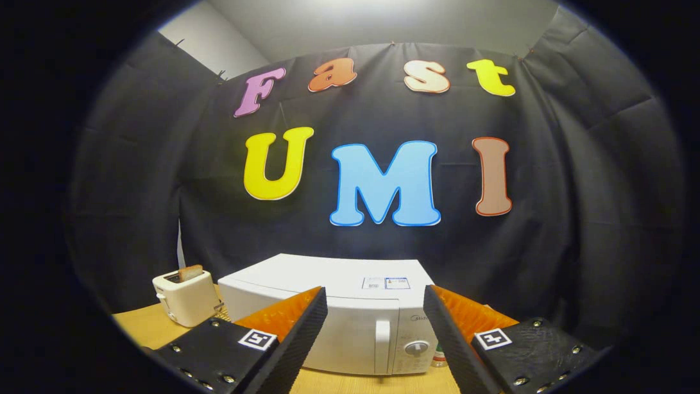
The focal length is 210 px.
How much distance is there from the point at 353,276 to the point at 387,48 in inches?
43.32

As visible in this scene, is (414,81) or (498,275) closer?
(498,275)

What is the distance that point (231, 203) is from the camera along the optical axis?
2.615 feet

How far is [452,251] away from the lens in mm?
572

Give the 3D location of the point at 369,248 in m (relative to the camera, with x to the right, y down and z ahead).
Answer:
(0.058, 0.185, 0.637)

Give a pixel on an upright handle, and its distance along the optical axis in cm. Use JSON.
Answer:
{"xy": [382, 345], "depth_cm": 23.4}

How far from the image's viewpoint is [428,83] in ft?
2.239

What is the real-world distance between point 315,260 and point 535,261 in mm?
707

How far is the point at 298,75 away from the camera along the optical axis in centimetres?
85.7

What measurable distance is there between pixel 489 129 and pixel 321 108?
0.652 m

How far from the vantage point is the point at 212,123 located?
3.060ft

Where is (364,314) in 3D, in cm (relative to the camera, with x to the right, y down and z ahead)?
(1.4, 18.8, 25.2)

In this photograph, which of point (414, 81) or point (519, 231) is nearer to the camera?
point (519, 231)

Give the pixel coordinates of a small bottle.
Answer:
(438,356)

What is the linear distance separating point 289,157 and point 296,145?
0.056 metres

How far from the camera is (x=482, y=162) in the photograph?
0.585 m

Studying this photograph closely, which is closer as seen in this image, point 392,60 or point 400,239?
point 400,239

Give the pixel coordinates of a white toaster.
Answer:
(185, 296)

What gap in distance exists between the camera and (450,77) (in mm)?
664

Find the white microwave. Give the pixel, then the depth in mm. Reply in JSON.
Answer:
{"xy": [341, 313], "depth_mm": 258}

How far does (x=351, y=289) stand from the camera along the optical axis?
1.044ft
